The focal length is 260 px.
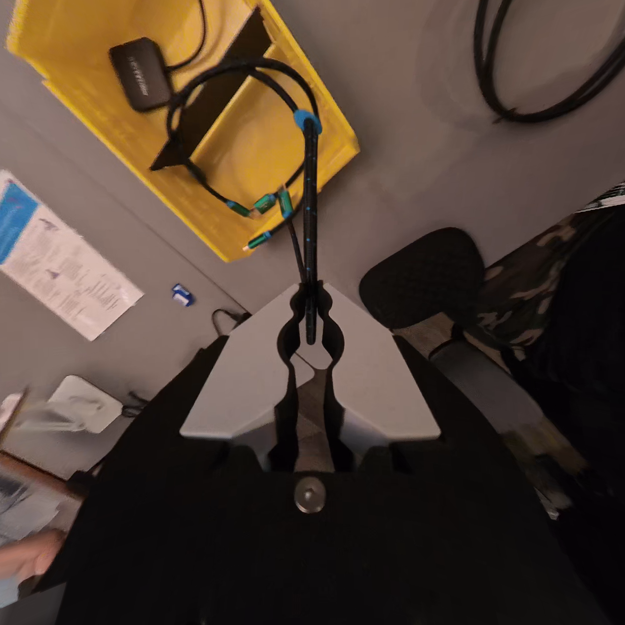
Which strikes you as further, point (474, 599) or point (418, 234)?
point (418, 234)

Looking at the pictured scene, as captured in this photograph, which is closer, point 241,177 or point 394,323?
point 241,177

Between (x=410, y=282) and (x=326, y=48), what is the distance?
313 millimetres

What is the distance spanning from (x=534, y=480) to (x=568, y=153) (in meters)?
2.173

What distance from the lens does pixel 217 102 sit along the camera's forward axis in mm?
313

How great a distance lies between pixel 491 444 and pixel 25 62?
0.617 m

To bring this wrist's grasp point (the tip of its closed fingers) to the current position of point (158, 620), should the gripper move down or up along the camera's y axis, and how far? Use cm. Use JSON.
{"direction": "down", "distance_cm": 5.8}

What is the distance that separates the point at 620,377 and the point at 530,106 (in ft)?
1.167

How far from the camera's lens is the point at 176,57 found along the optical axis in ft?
1.045

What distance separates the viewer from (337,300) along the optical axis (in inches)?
4.50

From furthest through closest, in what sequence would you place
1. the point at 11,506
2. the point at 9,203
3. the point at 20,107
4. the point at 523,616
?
the point at 11,506 → the point at 9,203 → the point at 20,107 → the point at 523,616

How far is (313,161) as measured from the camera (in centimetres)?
13.4

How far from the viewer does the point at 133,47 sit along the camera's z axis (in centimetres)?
30.8

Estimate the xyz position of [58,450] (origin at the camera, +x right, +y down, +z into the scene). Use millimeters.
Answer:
(-889, 483, 917)

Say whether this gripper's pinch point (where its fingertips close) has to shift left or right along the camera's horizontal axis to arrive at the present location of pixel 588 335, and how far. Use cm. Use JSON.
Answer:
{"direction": "right", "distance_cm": 38.5}

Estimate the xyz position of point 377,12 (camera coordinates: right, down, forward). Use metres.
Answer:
(0.070, -0.323, 0.282)

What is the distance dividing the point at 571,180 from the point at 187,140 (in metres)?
0.494

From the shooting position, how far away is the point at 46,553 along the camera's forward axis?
1.136 m

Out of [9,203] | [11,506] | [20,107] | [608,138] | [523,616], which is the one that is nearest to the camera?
[523,616]

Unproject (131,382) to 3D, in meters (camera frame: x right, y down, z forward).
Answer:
(-0.469, 0.182, 0.679)

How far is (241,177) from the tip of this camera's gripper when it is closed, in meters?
0.312

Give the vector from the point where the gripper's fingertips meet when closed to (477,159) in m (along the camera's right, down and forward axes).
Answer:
(0.213, -0.181, 0.187)

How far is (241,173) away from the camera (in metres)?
0.380

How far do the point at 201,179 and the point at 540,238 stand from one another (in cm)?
49.4

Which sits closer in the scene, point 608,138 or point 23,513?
point 608,138

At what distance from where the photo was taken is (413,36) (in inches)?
11.35

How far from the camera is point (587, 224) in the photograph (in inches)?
14.22
